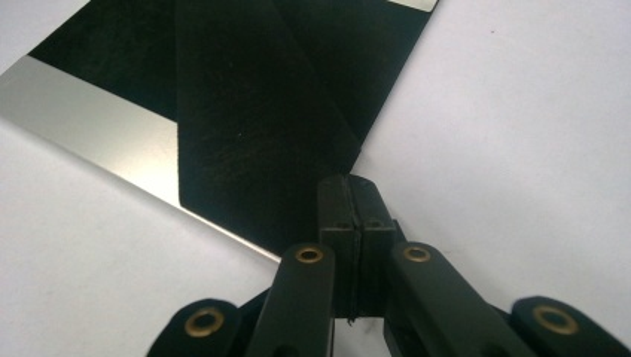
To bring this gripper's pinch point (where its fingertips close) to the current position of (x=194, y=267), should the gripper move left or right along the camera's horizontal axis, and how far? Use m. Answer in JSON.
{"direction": "left", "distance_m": 0.050}

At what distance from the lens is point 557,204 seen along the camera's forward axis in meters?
0.114

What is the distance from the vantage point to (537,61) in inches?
5.56

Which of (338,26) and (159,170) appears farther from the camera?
(338,26)

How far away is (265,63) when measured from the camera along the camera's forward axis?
14.5cm

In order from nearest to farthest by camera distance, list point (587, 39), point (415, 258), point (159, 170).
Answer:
point (415, 258) → point (159, 170) → point (587, 39)

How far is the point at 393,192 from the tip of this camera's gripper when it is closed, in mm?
21

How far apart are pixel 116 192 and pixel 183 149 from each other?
0.029 metres

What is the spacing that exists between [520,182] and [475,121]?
2.9 centimetres

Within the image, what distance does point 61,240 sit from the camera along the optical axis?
0.377 feet

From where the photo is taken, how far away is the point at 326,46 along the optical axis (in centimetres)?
14.8

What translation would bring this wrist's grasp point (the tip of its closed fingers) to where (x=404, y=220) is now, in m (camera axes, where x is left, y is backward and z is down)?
(-0.022, -0.001, 0.008)

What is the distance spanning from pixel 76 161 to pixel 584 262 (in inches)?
7.42

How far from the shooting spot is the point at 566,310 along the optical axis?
0.178 ft

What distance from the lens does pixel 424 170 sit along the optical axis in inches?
4.78

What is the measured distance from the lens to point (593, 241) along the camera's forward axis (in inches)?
4.26

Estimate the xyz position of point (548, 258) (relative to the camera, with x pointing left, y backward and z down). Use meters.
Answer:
(-0.077, -0.106, 0.027)

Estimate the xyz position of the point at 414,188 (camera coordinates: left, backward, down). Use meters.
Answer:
(-0.036, -0.119, 0.004)

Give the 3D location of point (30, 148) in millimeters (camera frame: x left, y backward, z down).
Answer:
(117, -132, -12)

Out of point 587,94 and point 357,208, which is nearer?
point 357,208

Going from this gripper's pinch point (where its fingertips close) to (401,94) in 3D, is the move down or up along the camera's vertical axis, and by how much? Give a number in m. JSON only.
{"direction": "up", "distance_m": 0.042}

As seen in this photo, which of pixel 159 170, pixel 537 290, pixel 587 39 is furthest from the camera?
pixel 587 39

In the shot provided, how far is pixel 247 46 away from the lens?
0.149 m

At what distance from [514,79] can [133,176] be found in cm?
16.2

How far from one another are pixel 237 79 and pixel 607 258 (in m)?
0.152

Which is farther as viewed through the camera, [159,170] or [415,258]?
[159,170]

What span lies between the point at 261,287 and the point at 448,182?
3.01 inches
